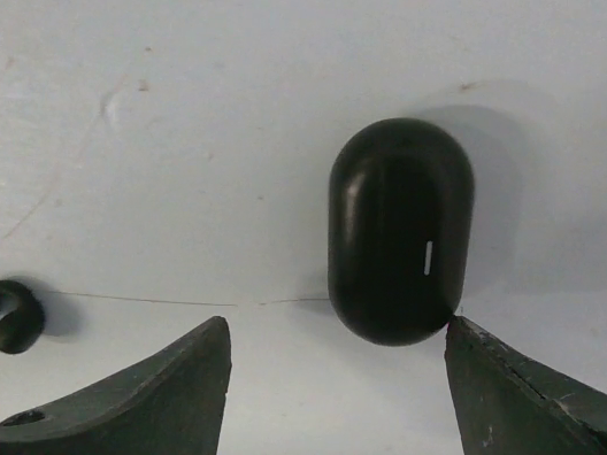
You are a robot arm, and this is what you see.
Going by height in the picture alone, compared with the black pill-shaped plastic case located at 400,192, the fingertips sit lower.
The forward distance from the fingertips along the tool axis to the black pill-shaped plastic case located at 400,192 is 1.4 centimeters.
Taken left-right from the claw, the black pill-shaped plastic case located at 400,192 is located 1.6 centimeters to the right.
